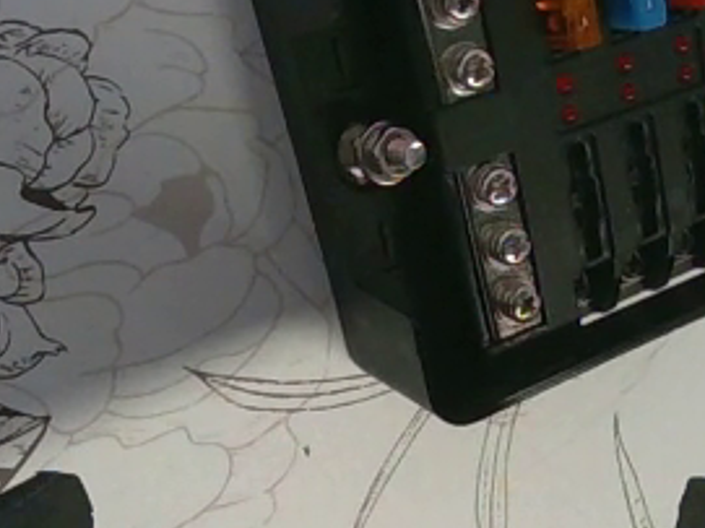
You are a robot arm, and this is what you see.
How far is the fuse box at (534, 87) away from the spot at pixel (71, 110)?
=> 0.073 meters
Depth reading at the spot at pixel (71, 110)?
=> 0.162 meters
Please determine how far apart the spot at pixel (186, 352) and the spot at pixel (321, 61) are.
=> 0.054 meters
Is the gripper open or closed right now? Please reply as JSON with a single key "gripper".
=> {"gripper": "open"}
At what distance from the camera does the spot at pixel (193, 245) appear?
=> 0.173 meters
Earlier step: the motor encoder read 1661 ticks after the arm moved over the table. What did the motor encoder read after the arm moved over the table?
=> The motor encoder read 1661 ticks.
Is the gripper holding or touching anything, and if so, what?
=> Nothing
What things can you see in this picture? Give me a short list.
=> Black fuse box, coloured fuses, screws, threaded stud with nut, floral-patterned surface, gripper tips
